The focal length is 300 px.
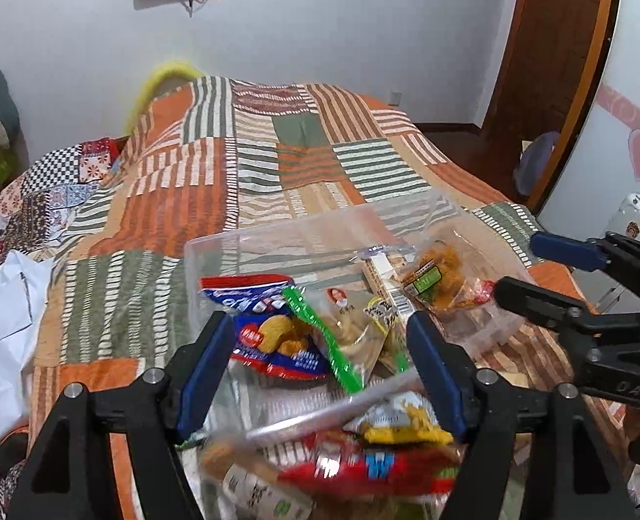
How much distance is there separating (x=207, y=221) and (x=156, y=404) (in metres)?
0.336

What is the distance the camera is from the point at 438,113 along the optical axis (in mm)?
1845

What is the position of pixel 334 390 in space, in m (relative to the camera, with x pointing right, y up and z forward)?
(0.011, -0.101, 0.219)

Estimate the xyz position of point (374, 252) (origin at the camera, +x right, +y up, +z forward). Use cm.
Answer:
(5.4, 0.7, 29.7)

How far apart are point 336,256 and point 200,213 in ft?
0.704

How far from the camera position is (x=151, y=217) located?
38.3 centimetres

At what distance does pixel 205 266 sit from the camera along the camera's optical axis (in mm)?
237

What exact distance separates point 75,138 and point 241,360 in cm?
160.3

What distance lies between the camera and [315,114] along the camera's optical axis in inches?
24.04

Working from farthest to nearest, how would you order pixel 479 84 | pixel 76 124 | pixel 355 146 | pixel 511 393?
pixel 479 84 → pixel 76 124 → pixel 355 146 → pixel 511 393

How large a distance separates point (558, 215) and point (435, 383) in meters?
1.457

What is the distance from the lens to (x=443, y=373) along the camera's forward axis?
81 millimetres

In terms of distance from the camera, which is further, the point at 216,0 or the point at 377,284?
the point at 216,0

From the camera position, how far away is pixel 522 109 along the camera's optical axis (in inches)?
60.37

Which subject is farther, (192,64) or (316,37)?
(316,37)

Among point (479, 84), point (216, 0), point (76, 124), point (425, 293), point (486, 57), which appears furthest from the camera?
point (479, 84)

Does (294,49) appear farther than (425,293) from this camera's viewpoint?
Yes

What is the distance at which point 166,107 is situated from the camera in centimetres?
58.0

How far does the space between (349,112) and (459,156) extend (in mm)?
1418

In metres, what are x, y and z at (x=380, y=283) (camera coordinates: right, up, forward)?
(0.055, -0.021, 0.269)

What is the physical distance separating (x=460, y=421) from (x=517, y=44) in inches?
92.49

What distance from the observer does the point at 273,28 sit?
3.604 feet

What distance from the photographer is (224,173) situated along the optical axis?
460 millimetres
